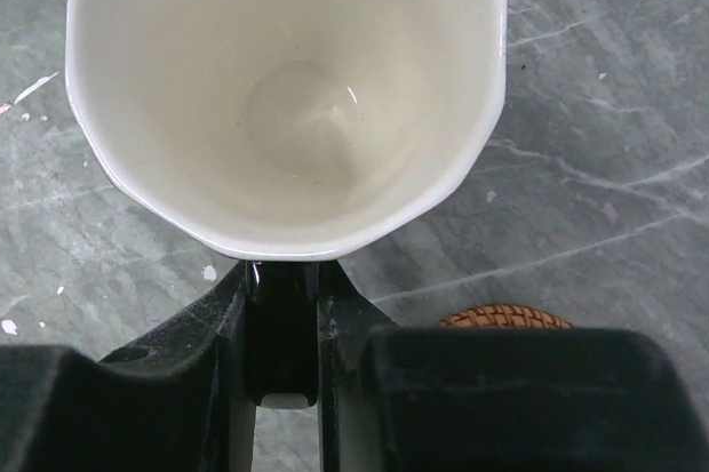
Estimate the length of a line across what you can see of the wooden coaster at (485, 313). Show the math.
Physical size: about 4.7 cm
Edges: (451, 315), (557, 317)
Size in pixels = sqrt((557 - 451)^2 + (317 - 315)^2) = 106 px
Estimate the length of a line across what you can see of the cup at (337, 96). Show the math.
Physical size: about 8.5 cm
Edges: (69, 96), (503, 96)
Size in pixels = 503 - 69 = 434 px
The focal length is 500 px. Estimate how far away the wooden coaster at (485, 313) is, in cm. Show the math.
Distance = focal length * physical size / size in pixels = 500 * 4.7 / 106 = 22.2 cm
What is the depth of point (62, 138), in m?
0.227
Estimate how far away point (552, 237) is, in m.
0.222
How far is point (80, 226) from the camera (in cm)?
22.5
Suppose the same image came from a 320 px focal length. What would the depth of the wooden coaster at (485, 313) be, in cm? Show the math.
Distance = focal length * physical size / size in pixels = 320 * 4.7 / 106 = 14.2 cm
